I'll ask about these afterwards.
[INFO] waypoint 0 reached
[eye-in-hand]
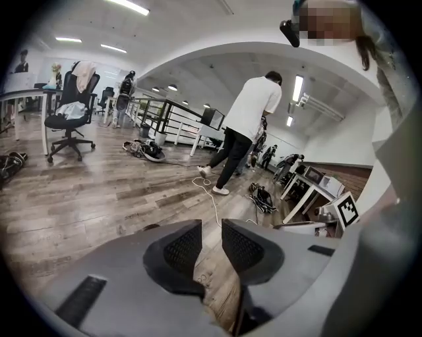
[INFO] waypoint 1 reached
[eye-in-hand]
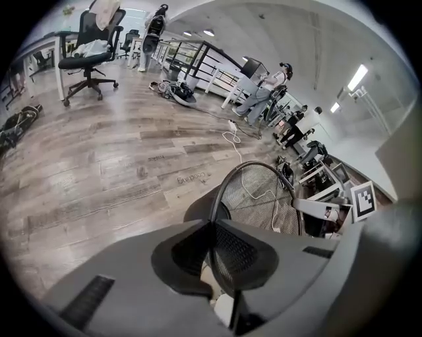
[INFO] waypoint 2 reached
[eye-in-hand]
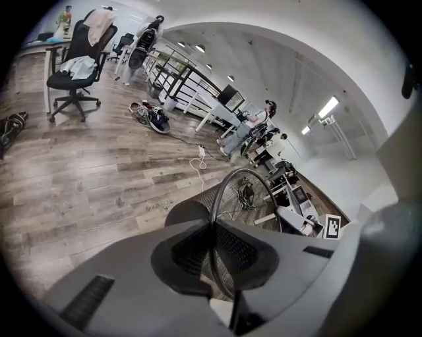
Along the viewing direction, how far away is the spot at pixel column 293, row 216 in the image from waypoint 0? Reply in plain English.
It's about 5.1 ft away.
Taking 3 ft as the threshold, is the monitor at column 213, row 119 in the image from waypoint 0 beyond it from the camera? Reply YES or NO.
YES
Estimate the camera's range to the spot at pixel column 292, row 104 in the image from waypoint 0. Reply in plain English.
Roughly 8.0 ft from the viewpoint.
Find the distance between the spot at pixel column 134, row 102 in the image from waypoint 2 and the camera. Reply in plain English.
3.9 ft, roughly.
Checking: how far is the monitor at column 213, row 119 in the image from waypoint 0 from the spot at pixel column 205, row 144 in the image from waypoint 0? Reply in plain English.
Looks like 4.7 ft.
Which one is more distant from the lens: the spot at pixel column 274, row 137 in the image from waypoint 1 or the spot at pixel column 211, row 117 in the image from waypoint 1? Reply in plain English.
Looks like the spot at pixel column 274, row 137 in the image from waypoint 1.
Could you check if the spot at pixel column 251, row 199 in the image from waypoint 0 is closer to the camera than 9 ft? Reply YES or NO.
YES
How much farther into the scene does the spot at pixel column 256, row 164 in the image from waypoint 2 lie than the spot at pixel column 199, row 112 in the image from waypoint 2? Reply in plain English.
Close to 4.3 ft.
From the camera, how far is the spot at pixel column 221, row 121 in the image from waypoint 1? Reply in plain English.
Roughly 4.6 ft from the viewpoint.
